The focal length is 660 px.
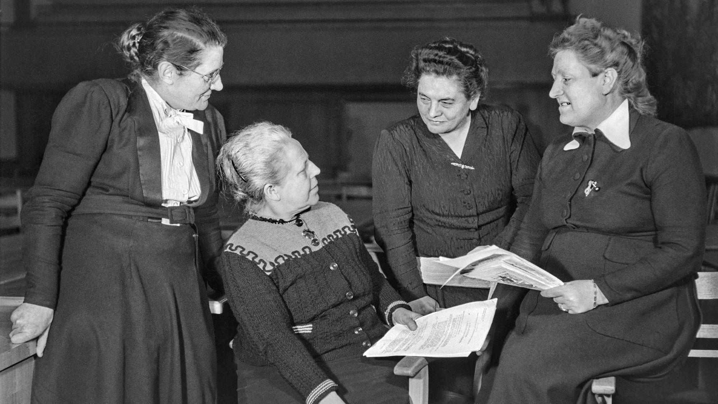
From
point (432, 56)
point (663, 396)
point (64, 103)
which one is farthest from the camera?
point (663, 396)

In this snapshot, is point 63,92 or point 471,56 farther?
point 63,92

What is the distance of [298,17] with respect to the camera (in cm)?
291

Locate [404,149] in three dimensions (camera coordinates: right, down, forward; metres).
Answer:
(0.15, -0.17, 2.14)

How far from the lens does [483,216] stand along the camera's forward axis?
6.99 feet

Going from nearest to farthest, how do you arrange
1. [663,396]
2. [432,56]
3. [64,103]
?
[64,103] → [432,56] → [663,396]

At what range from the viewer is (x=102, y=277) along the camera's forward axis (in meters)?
1.68

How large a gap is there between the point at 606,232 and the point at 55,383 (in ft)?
4.82

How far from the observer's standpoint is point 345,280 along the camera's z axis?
181cm

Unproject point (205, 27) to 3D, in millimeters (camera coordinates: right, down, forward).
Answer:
(-402, -458, 1729)

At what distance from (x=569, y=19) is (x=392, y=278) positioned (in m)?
1.36

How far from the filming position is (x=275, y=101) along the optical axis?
2.98 meters

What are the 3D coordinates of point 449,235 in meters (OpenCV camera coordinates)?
(0.29, 0.11, 2.14)

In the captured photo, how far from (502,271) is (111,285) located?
0.98 m

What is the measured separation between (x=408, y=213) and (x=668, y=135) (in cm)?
82

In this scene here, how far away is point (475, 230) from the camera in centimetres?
213

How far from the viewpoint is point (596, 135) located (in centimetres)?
177

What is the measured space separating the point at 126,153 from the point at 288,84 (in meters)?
1.38

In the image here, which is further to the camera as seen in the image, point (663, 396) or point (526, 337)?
point (663, 396)

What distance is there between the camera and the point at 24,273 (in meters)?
2.56

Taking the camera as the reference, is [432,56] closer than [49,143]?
No

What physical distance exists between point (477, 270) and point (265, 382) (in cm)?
64

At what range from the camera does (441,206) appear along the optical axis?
6.97 feet
